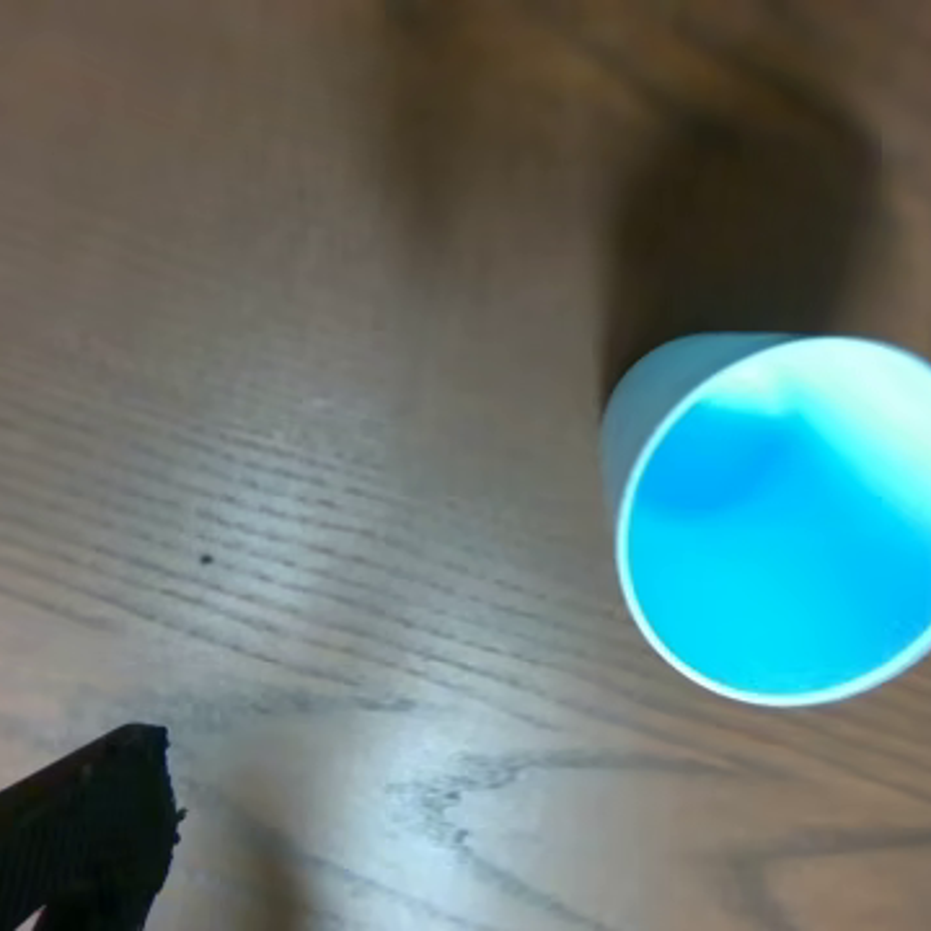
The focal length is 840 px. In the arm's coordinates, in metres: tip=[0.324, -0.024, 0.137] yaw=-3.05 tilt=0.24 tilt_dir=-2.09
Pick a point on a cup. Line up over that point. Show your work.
Cup: pixel (800, 464)
Going straight down, the gripper lands at: (479, 450)
Offset right in the image ~ 0.091 m
Offset up in the image ~ -0.003 m
Image right, in the arm's axes = (cos(yaw), sin(yaw)) = (cos(-3.05), sin(-3.05)) = (-0.996, -0.091)
Image up, in the arm's axes = (-sin(yaw), cos(yaw)) = (0.091, -0.996)
Move = offset right * image right + offset up * image up = 0.091 * (-0.996, -0.091) + (-0.003) * (0.091, -0.996) = (-0.091, -0.005) m
New position = tip + move = (0.324, -0.024) + (-0.091, -0.005) = (0.233, -0.029) m
Distance to move = sqrt((-0.091)**2 + (-0.005)**2) = 0.091 m
Lined up already (within 0.02 m)? 0.091 >= 0.02, so no
